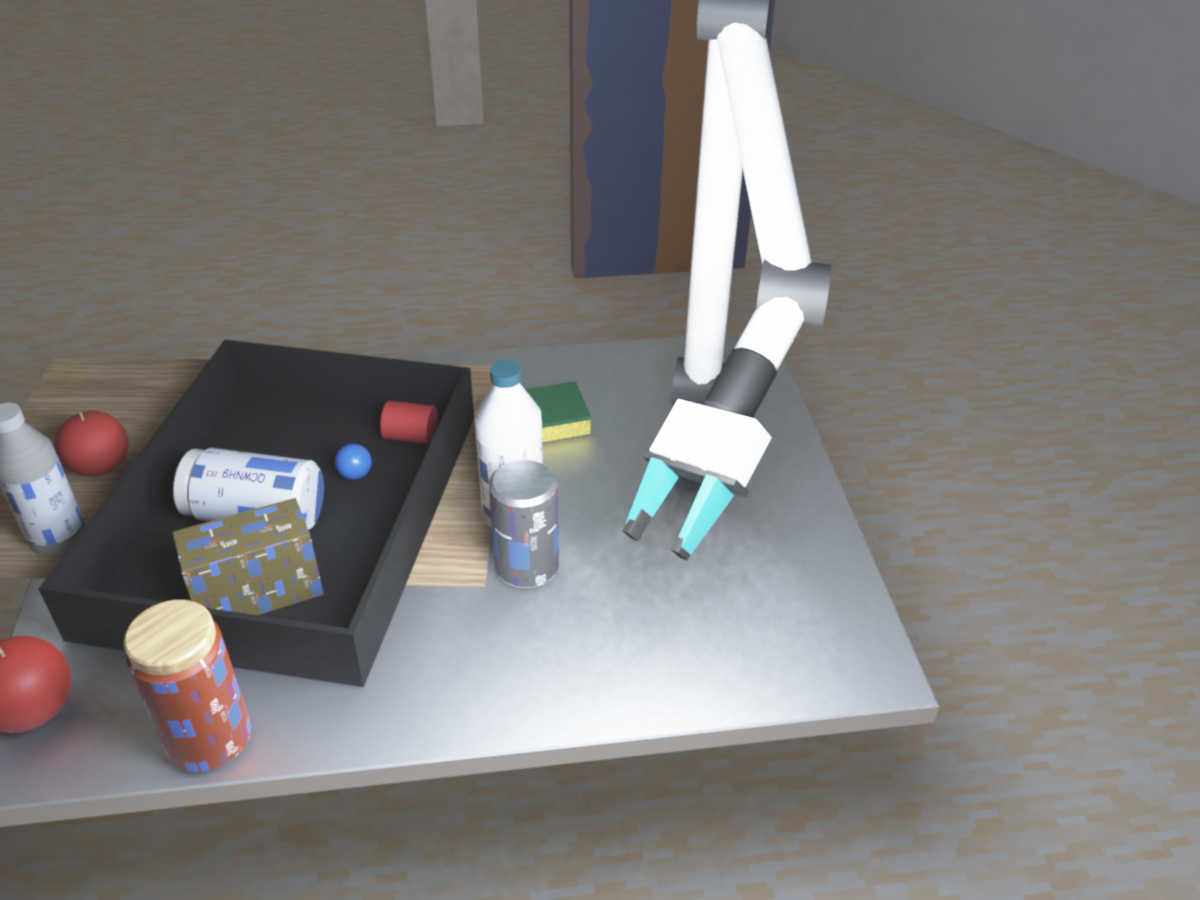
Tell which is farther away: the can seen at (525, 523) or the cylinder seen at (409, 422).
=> cylinder
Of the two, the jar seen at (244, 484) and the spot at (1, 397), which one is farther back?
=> spot at (1, 397)
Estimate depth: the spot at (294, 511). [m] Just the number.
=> 1.061
